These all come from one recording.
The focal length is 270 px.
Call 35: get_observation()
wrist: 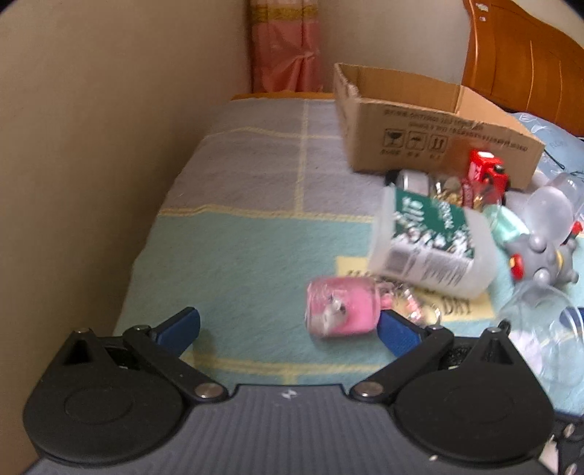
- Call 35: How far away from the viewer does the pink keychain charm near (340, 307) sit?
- Approximately 13.7 cm.
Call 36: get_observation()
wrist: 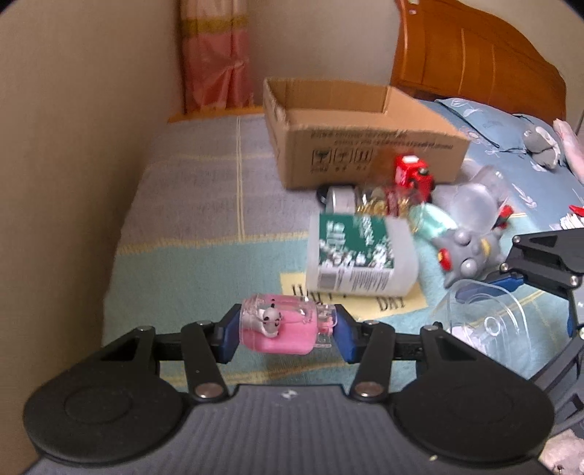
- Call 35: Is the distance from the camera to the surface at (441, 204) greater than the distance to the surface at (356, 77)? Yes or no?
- No.
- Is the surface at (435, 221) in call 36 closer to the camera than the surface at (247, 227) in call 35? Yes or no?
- No.
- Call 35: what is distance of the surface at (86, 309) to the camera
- Approximately 19.6 cm.
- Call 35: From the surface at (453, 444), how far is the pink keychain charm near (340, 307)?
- Approximately 10.3 cm.
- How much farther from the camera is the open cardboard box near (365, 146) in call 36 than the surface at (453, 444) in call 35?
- 23.5 cm.
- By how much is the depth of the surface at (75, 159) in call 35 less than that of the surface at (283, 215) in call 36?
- 10.0 cm.
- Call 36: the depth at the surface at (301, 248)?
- Approximately 24.6 cm.
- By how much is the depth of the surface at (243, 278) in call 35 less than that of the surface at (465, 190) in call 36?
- 4.2 cm.
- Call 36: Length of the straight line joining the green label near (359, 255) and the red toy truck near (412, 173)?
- Approximately 14.4 cm.
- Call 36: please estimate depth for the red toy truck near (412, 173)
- Approximately 26.6 cm.
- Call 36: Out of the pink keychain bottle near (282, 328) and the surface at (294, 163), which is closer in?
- The pink keychain bottle near (282, 328).
